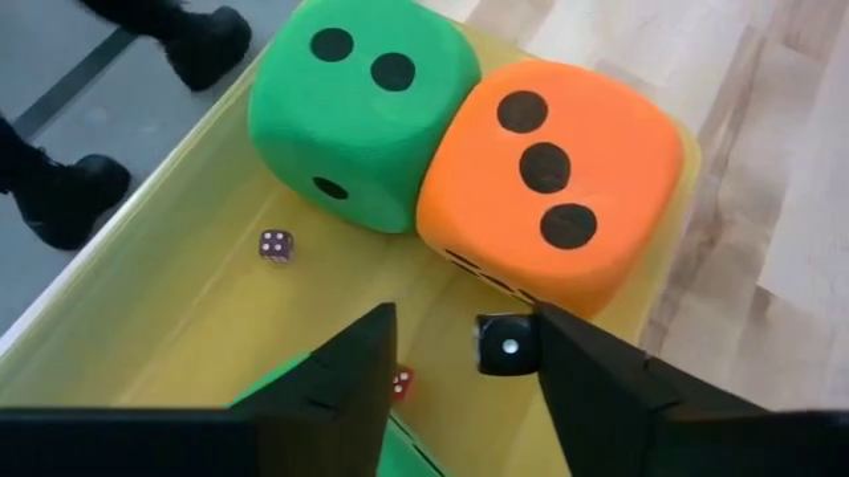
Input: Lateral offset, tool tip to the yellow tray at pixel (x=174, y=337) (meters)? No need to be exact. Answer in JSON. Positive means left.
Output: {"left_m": 0.14}
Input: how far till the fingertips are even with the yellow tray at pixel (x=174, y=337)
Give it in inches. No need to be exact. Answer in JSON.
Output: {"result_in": 3}
